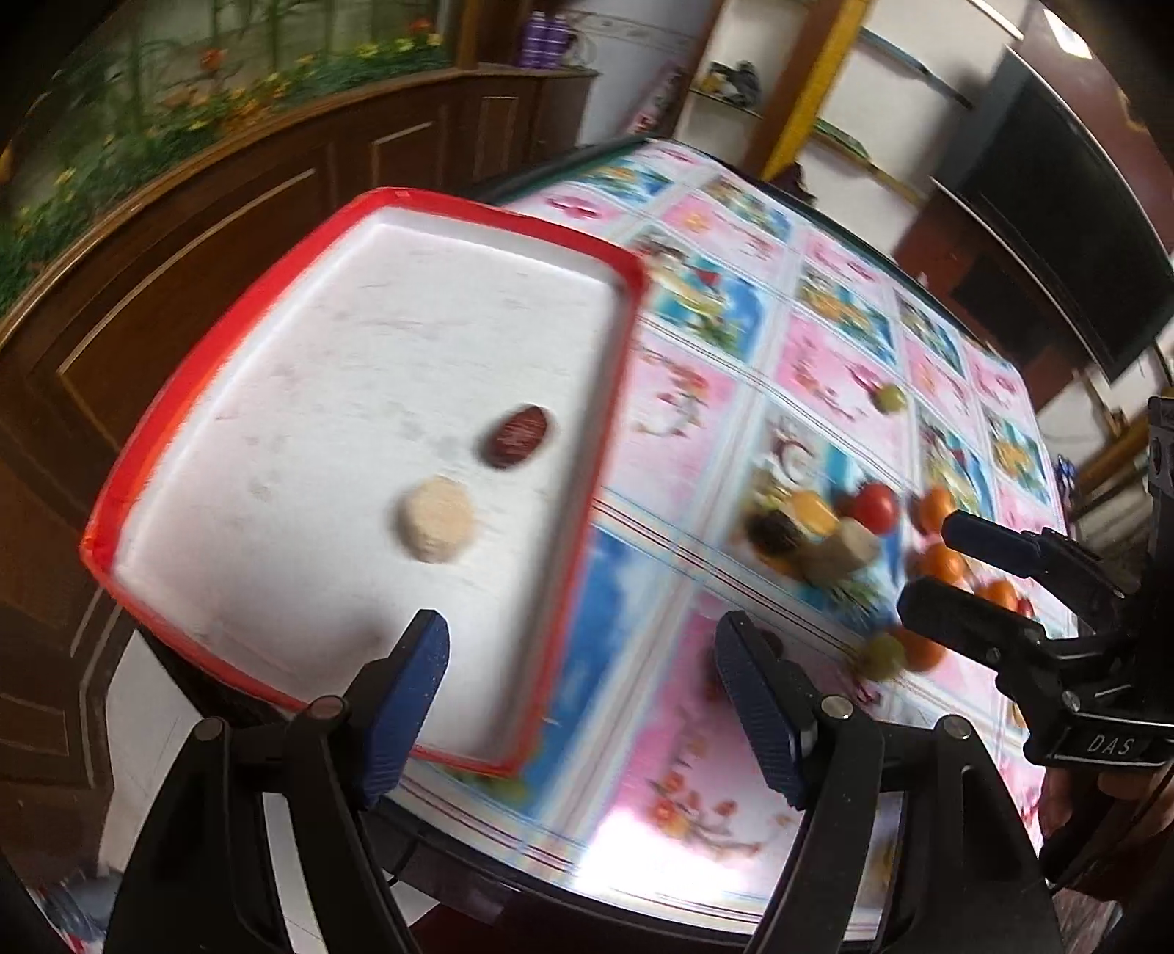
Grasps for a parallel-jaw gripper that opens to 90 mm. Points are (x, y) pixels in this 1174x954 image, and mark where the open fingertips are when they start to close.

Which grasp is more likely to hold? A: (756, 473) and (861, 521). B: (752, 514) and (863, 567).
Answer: B

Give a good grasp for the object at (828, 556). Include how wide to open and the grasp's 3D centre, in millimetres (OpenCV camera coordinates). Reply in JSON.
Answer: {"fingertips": [[810, 591], [831, 517]], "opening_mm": 52, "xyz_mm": [125, 29, 212]}

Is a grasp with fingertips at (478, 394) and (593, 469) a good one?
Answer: No

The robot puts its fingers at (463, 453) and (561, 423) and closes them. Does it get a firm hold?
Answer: Yes

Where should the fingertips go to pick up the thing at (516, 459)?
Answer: [[487, 417], [558, 470]]

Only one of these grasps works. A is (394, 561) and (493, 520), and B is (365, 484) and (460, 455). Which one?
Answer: A

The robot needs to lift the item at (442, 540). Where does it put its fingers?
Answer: [[383, 533], [499, 524]]

